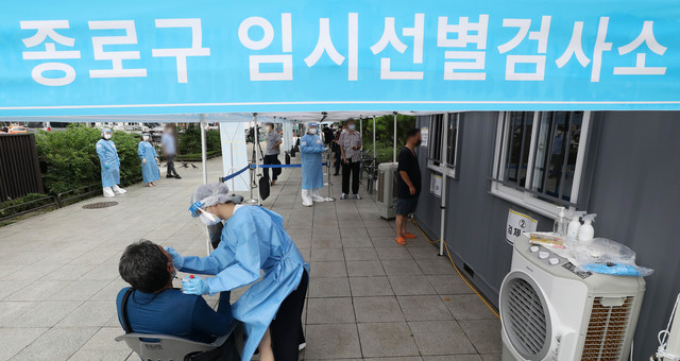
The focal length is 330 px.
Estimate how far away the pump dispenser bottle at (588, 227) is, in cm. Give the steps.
Endpoints: (588, 213), (585, 241)
True size ≈ 16.8 cm
Size in the image = √((588 − 585)² + (241 − 213)²) = 28 px
Distance from the camera = focal length × true size ÷ size in the image = 330 × 16.8 ÷ 28 = 198.0 cm
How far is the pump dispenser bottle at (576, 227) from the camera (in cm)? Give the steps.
Endpoints: (578, 211), (570, 239)
True size ≈ 18.4 cm
Size in the image = √((578 − 570)² + (239 − 211)²) = 29 px
Distance from the camera = focal length × true size ÷ size in the image = 330 × 18.4 ÷ 29 = 209.4 cm
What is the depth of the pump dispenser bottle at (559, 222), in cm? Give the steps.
Endpoints: (561, 206), (559, 234)
True size ≈ 19.7 cm
Size in the image = √((561 − 559)² + (234 − 206)²) = 28 px
Distance from the camera = focal length × true size ÷ size in the image = 330 × 19.7 ÷ 28 = 232.2 cm
